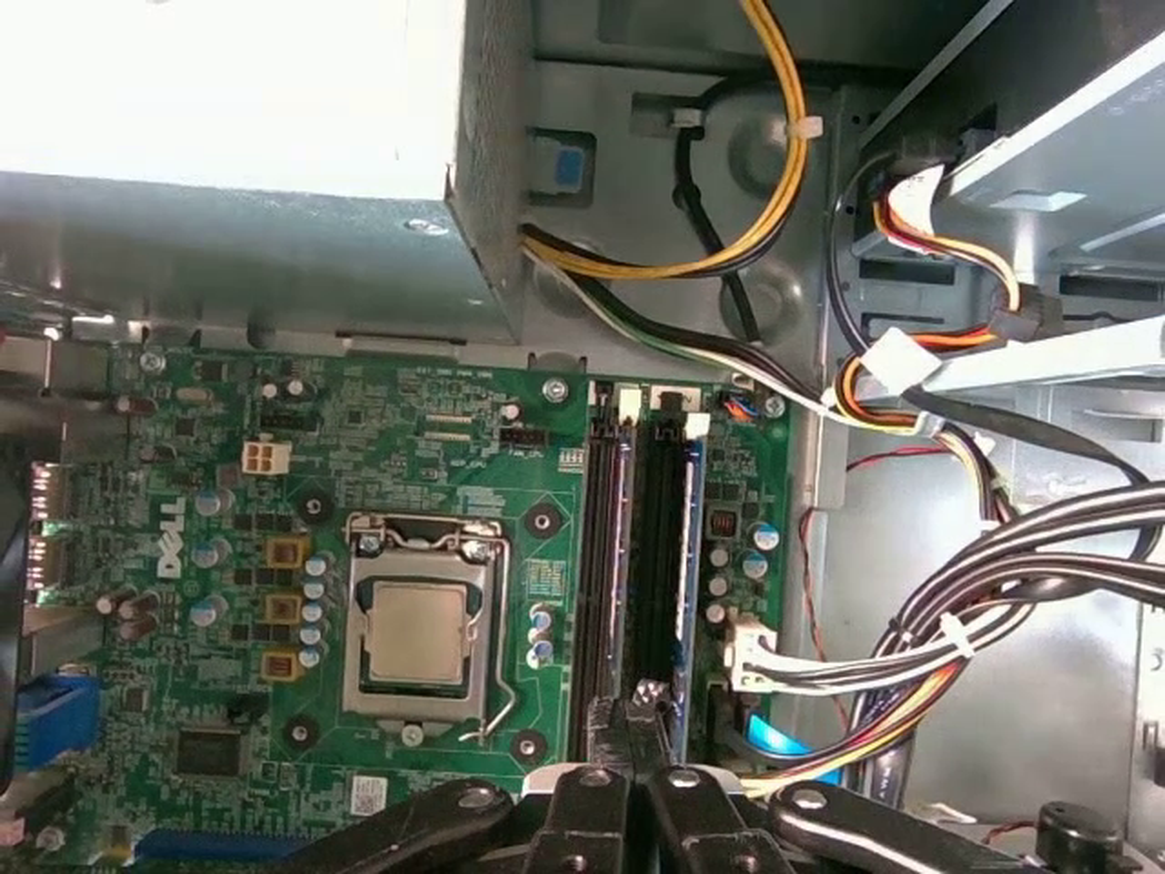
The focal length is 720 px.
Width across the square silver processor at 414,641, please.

31 mm

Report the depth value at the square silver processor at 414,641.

233 mm

